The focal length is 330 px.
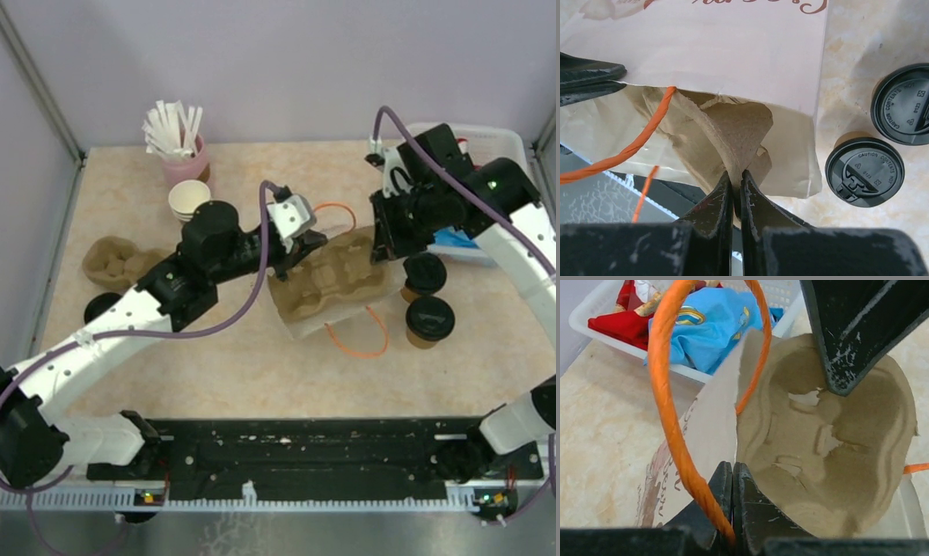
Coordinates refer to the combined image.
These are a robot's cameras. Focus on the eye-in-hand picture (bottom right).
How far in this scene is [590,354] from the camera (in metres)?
0.648

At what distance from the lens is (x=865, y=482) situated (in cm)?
19.8

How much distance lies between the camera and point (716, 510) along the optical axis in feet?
0.286

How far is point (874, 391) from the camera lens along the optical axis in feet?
0.640

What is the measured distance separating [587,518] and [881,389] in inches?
17.04

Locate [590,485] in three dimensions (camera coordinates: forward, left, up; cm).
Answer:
(48.5, 23.2, -10.2)

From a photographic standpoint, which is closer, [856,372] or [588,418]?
[856,372]

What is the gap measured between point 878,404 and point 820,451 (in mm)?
46

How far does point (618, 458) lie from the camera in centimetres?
50.4

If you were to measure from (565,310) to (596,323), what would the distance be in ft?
0.488

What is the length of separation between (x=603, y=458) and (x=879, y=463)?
1.432 ft

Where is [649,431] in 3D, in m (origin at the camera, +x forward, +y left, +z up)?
(0.524, 0.153, -0.023)

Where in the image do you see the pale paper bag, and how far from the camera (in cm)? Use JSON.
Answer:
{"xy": [705, 430], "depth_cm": 16.7}

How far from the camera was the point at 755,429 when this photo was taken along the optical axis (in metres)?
0.170

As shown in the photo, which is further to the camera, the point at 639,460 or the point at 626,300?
the point at 626,300

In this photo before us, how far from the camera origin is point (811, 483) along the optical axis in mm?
214

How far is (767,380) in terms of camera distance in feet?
0.583

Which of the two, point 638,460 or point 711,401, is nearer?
point 711,401
